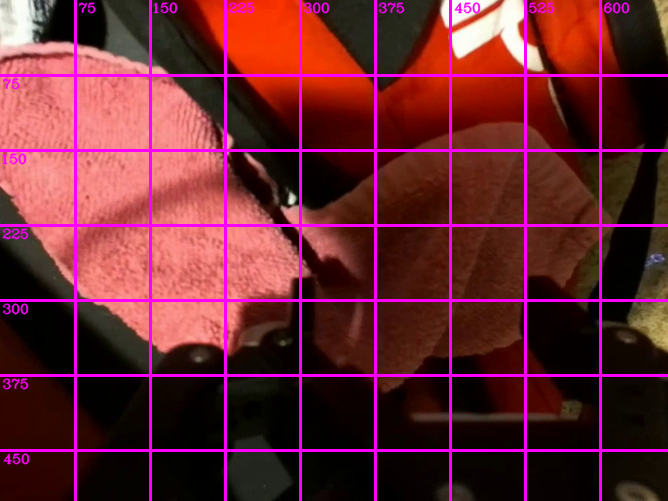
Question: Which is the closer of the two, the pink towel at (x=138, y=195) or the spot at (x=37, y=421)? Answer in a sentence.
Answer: Looking at the pink towel at (x=138, y=195) and the spot at (x=37, y=421), what sits nearer the lens is the pink towel at (x=138, y=195).

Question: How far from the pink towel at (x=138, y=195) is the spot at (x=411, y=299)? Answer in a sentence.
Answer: The spot at (x=411, y=299) and the pink towel at (x=138, y=195) are 10.6 cm apart.

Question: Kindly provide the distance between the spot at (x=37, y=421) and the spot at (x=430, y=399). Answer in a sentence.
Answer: Measured in 3D, the distance from the spot at (x=37, y=421) to the spot at (x=430, y=399) is 19.2 cm.

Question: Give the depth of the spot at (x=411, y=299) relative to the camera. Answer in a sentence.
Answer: From the viewpoint of this photo, the spot at (x=411, y=299) is 17.3 cm away.

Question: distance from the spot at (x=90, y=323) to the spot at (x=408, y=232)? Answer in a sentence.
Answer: In the real scene, the spot at (x=90, y=323) and the spot at (x=408, y=232) are separated by 21.9 cm, point to point.

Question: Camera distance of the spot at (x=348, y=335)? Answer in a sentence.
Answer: Measured from the camera, the spot at (x=348, y=335) is 18.1 cm away.

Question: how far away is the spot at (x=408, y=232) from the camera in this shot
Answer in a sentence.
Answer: Along the camera's viewing axis, the spot at (x=408, y=232) is 16.6 cm out.

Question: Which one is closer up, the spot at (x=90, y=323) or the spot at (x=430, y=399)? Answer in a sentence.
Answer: Between the spot at (x=90, y=323) and the spot at (x=430, y=399), the lens is nearest to the spot at (x=430, y=399).

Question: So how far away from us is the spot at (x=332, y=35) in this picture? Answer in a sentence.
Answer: The image puts the spot at (x=332, y=35) at a depth of 13.9 cm.

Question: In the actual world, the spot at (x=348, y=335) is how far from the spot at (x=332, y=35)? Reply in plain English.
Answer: Straight-line distance, the spot at (x=348, y=335) to the spot at (x=332, y=35): 9.9 cm.

